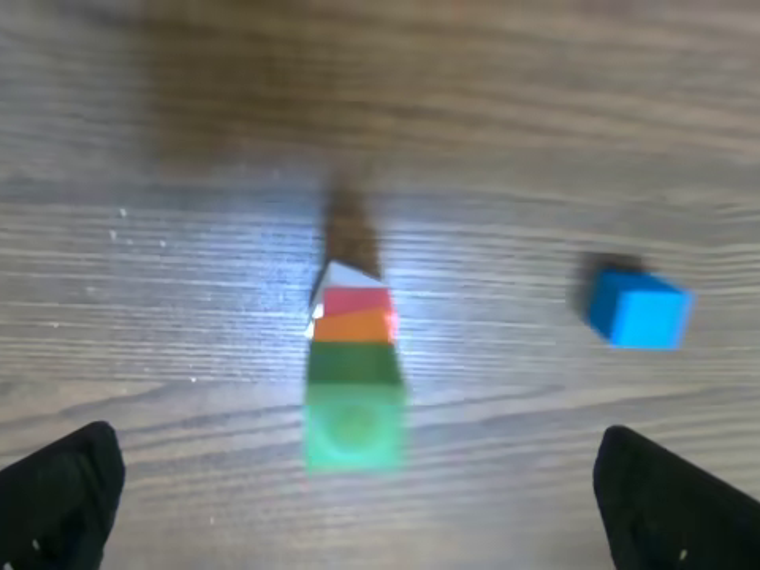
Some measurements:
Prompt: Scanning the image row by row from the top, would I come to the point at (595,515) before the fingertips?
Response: no

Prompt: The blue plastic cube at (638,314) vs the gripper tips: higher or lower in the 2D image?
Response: higher

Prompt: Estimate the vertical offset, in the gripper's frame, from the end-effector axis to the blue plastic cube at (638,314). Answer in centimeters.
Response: down by 3.5 cm

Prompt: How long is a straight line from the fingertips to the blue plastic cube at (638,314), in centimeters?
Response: ~16.1 cm

